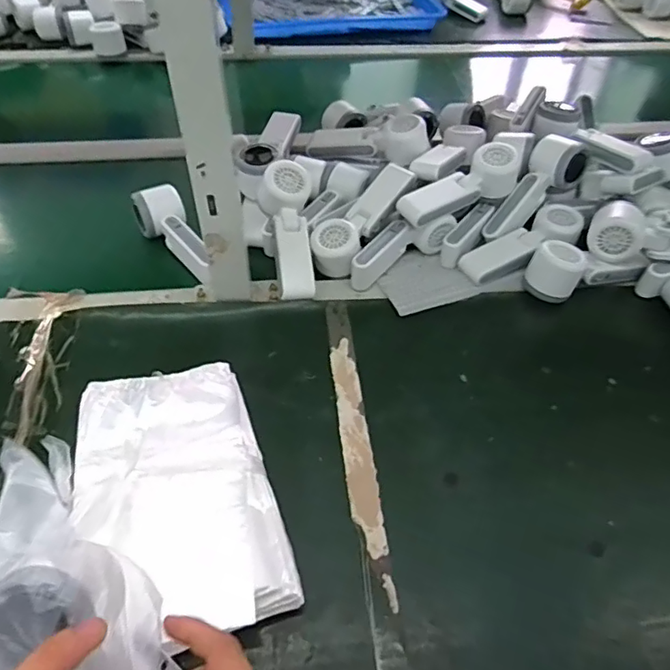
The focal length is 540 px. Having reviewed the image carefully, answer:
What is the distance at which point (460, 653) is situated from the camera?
1.322 ft

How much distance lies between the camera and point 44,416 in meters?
0.52

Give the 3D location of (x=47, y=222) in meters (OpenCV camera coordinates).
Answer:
(-1.069, -0.420, 2.015)

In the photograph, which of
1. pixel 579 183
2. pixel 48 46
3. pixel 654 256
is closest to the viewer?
pixel 654 256

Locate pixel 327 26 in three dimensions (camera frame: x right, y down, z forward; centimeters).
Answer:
(-1.5, -65.0, 114.0)

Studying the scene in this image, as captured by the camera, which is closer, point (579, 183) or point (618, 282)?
point (618, 282)

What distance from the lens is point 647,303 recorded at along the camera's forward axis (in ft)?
2.14

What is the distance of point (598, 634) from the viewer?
42.3 cm

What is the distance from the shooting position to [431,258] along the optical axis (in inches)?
27.03

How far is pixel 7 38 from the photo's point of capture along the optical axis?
1072 mm

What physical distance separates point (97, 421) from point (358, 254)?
0.33 meters

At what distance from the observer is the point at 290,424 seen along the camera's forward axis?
524mm

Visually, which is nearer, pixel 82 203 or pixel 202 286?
pixel 202 286

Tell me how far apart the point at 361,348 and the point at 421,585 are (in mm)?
245

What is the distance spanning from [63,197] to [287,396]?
1814 millimetres

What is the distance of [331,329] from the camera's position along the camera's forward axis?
0.60 metres

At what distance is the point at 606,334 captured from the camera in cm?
60.8

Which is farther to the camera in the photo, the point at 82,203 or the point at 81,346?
the point at 82,203

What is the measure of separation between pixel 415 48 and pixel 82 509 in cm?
108.3

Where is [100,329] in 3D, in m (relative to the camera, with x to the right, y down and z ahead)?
(-0.247, -0.005, 0.571)

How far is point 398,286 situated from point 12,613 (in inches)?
19.42

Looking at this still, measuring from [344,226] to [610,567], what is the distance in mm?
436

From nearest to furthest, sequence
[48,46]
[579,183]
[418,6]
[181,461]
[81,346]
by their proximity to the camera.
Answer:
[181,461], [81,346], [579,183], [48,46], [418,6]
